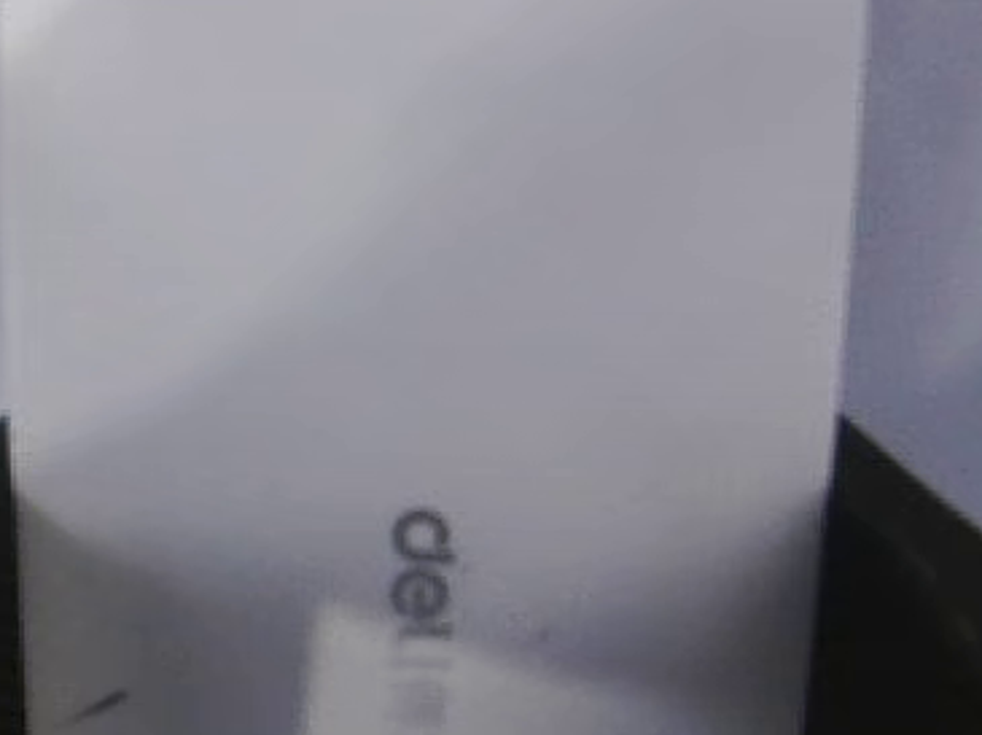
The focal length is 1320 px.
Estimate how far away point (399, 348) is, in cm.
9.4
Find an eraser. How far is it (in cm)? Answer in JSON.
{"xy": [421, 281], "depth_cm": 9.3}
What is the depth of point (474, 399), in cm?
9.4
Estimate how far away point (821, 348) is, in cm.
9.4
